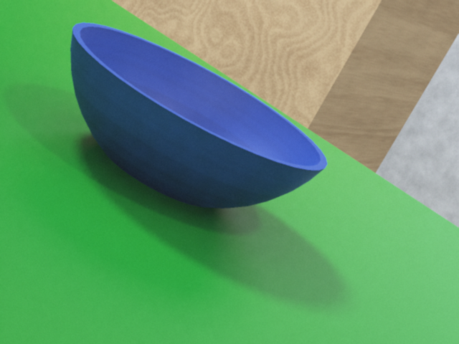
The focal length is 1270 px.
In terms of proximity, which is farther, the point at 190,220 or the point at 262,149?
the point at 262,149

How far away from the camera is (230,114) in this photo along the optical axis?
54.0 cm

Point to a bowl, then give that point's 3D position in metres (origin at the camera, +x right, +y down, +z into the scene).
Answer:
(176, 140), at (-0.018, -0.011, 0.444)

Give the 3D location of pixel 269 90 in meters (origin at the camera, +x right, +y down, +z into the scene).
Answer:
(0.050, -0.103, 1.600)

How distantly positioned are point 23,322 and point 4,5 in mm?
343

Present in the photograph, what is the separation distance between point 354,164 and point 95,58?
0.29 meters

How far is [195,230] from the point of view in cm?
45.7

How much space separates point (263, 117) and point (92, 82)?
4.04 inches

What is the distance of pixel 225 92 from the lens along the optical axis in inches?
21.36

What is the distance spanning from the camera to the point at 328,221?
1.869 feet

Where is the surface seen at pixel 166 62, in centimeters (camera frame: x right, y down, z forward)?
(-2.7, -4.6, 53.8)

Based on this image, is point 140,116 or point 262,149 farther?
point 262,149

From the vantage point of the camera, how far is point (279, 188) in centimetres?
46.9

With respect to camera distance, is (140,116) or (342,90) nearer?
(140,116)

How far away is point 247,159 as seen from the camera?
44.7cm

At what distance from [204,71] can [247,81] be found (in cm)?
107.3

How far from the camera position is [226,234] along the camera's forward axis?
472 mm

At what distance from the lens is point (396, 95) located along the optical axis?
1.80 metres
